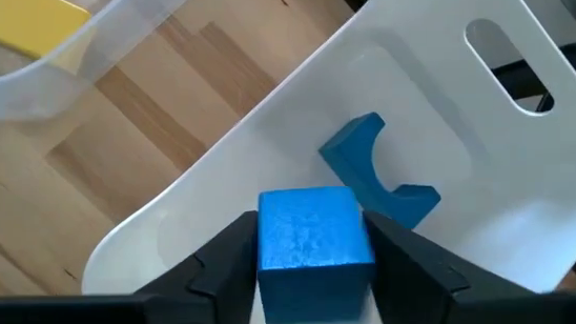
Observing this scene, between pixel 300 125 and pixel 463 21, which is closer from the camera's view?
pixel 463 21

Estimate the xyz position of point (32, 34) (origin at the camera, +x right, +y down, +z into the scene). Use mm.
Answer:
(-127, -63, 164)

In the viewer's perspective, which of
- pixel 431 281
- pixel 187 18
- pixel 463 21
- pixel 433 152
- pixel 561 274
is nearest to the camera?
pixel 431 281

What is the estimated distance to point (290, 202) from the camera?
0.10m

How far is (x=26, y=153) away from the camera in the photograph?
0.17 meters

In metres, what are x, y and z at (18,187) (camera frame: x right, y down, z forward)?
(-0.135, 0.013, 0.164)

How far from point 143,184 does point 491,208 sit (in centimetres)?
19.8

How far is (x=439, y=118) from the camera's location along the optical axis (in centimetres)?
21.8

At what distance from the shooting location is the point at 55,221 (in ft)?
0.55

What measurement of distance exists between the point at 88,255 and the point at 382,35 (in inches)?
8.01

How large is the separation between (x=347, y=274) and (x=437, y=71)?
15.6 cm

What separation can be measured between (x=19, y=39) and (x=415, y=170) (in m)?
0.23

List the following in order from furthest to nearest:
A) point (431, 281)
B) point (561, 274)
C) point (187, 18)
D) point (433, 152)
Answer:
point (433, 152)
point (187, 18)
point (561, 274)
point (431, 281)

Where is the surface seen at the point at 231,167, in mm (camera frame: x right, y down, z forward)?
(-31, 3, 187)

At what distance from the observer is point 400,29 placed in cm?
19.4

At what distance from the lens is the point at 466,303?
0.06 metres

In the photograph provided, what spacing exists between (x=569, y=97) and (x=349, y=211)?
0.424ft

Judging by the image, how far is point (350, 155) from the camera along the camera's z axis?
0.576ft

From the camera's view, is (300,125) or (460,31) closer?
(460,31)

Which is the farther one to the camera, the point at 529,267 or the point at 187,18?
the point at 187,18

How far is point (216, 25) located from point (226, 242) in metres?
0.15

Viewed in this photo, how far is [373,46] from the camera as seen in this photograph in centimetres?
20.7

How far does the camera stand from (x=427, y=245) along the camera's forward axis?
0.08 metres
